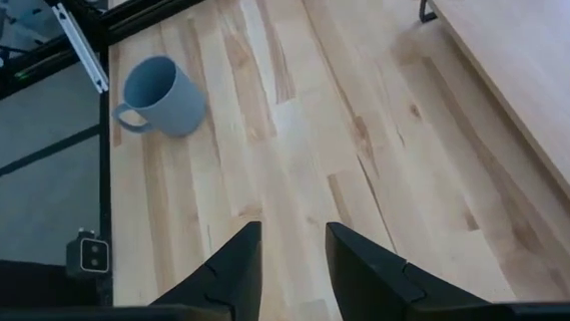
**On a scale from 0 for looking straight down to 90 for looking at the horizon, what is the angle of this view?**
29°

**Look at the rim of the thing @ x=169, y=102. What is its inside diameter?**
78 mm

